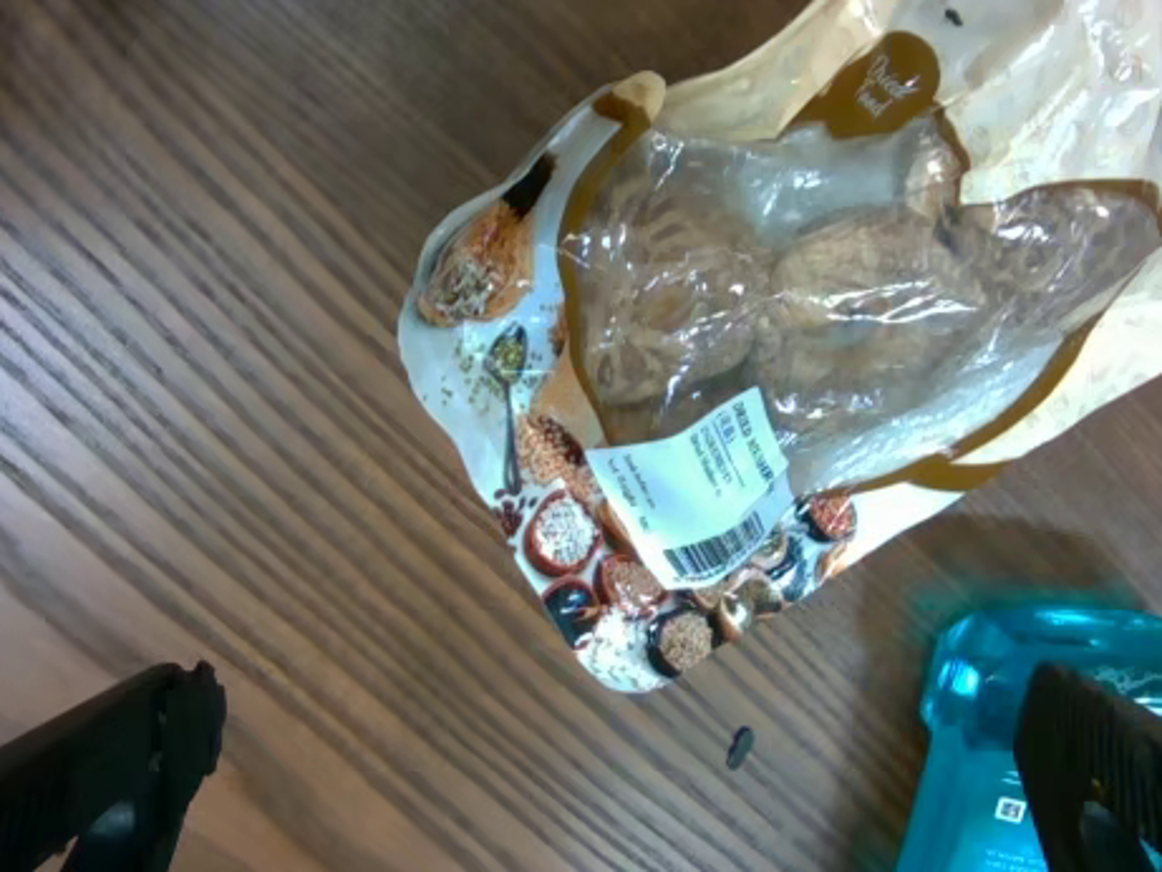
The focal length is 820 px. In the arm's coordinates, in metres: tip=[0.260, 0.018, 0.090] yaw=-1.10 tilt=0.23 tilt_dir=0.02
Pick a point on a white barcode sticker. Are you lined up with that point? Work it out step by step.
White barcode sticker: at (696, 485)
Going straight down, the gripper lands at: (570, 481)
Error right in the image: about 0.026 m
Error up in the image: about 0.002 m
Image right, in the arm's axes = (cos(yaw), sin(yaw)) = (cos(-1.10), sin(-1.10)) = (0.454, -0.891)
Image up, in the arm's axes = (-sin(yaw), cos(yaw)) = (0.891, 0.454)
Move = error right * image right + error up * image up = 0.026 * (0.454, -0.891) + 0.002 * (0.891, 0.454) = (0.014, -0.022) m
Target = tip + move = (0.260, 0.018) + (0.014, -0.022) = (0.274, -0.004) m
Distance to move = sqrt(0.014^2 + (-0.022)^2) = 0.026 m
Lined up (within 0.02 m)? 0.026 >= 0.02, so no
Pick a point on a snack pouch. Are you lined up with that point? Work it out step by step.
Snack pouch: at (843, 255)
Going straight down, the gripper lands at: (570, 481)
Error right in the image: about 0.051 m
Error up in the image: about 0.049 m
Image right, in the arm's axes = (cos(yaw), sin(yaw)) = (cos(-1.10), sin(-1.10)) = (0.454, -0.891)
Image up, in the arm's axes = (-sin(yaw), cos(yaw)) = (0.891, 0.454)
Move = error right * image right + error up * image up = 0.051 * (0.454, -0.891) + 0.049 * (0.891, 0.454) = (0.067, -0.023) m
Target = tip + move = (0.260, 0.018) + (0.067, -0.023) = (0.327, -0.005) m
Distance to move = sqrt(0.067^2 + (-0.023)^2) = 0.071 m
Lined up (within 0.02 m)? 0.071 >= 0.02, so no
